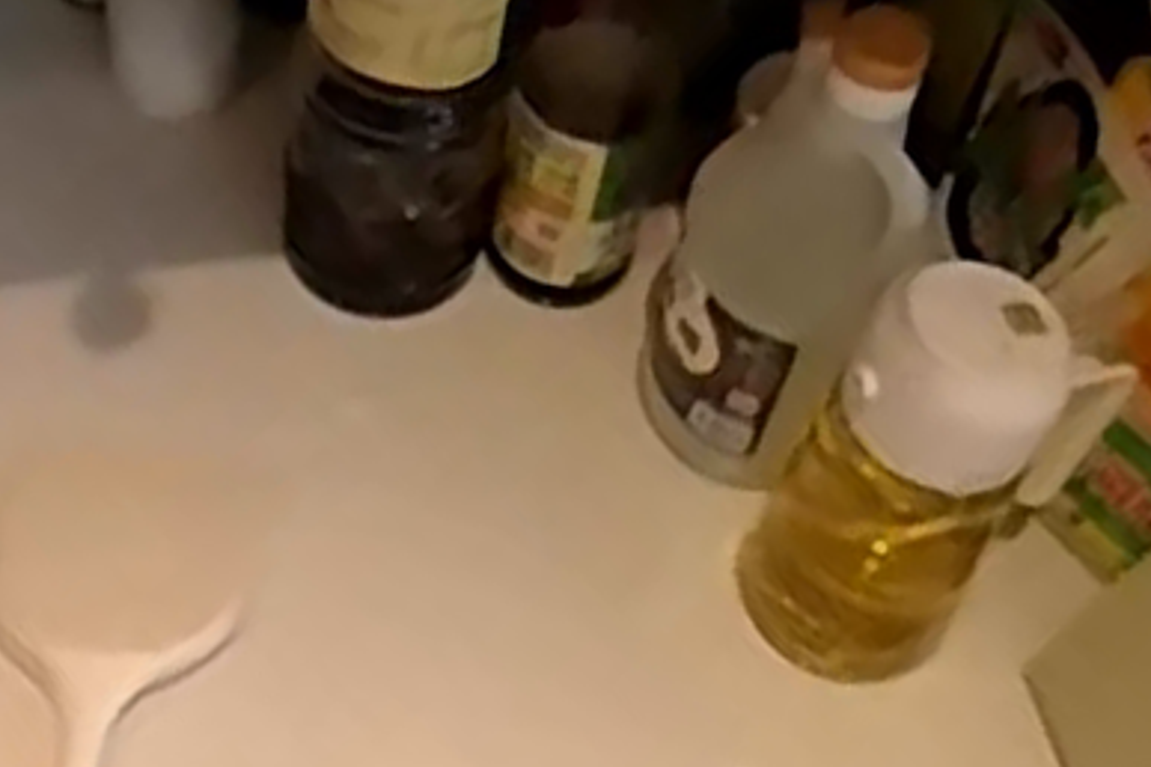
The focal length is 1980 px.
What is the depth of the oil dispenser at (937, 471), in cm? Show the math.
Edge pixels: (1045, 296), (777, 653)
Actual span: about 15.0 cm
Span in the image = sqrt((1045 - 777)^2 + (653 - 296)^2) = 446 px
Depth = focal length * actual span / span in the image = 1980 * 15.0 / 446 = 66.6 cm
